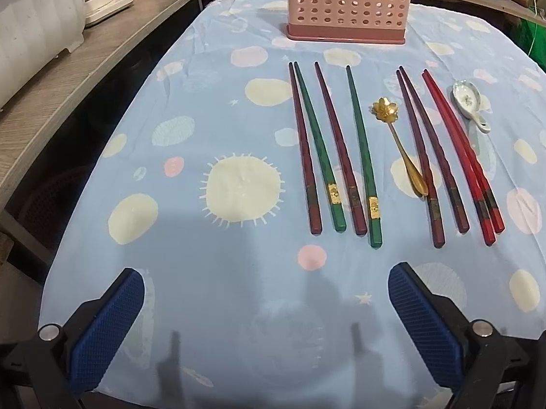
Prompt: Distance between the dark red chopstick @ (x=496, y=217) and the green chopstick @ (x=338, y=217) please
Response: About 137 mm, straight-line.

